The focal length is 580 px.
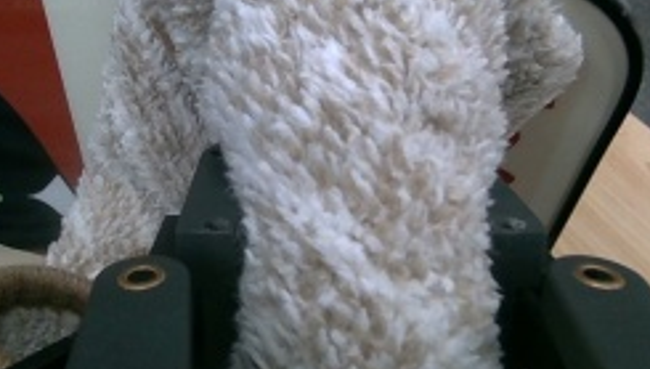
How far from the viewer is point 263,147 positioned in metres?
0.077

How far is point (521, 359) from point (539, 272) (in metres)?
0.012

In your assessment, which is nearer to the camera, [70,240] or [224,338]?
[224,338]

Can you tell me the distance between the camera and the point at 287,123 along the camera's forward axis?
0.076 meters

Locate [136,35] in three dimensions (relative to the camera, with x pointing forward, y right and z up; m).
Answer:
(0.102, -0.035, 0.027)

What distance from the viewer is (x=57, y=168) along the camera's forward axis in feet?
0.658

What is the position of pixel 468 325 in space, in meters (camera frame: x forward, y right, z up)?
(0.074, 0.018, -0.017)

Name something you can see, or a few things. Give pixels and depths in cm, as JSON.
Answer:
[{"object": "fluffy cloth", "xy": [351, 102], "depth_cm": 7.5}]

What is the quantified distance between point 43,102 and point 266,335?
141 mm

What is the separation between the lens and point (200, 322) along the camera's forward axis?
0.254 ft

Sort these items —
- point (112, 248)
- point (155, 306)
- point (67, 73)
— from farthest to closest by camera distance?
point (67, 73)
point (112, 248)
point (155, 306)

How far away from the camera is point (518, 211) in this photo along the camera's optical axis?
8.4 cm

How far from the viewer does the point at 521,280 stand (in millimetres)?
79

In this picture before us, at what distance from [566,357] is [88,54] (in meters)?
0.145

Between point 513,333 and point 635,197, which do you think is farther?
point 635,197

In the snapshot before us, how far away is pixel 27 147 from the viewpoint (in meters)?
0.195

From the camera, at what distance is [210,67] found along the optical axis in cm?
8.2

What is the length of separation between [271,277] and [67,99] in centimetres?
13.2
